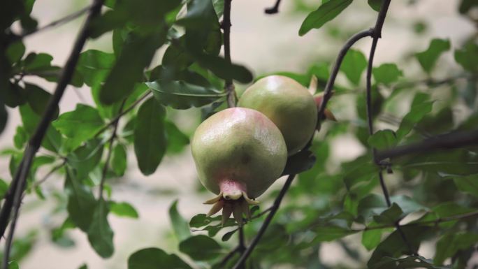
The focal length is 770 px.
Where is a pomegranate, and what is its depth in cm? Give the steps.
Pixel: (237, 158)
Endpoints: (223, 222), (244, 109)
Size in pixels = sqrt((244 - 223)^2 + (222 - 109)^2) = 115 px
Physical size: about 8.5 cm
Depth = focal length * physical size / size in pixels = 770 * 8.5 / 115 = 56.9 cm
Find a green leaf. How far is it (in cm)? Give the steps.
Pixel: (183, 93)
Endpoints: (147, 86), (224, 96)
Size in pixels = sqrt((224 - 147)^2 + (96 - 86)^2) = 78 px
Physical size: about 6.3 cm
Depth = focal length * physical size / size in pixels = 770 * 6.3 / 78 = 62.2 cm
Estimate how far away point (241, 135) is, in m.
0.562
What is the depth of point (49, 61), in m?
0.635
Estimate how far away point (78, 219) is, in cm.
73.9
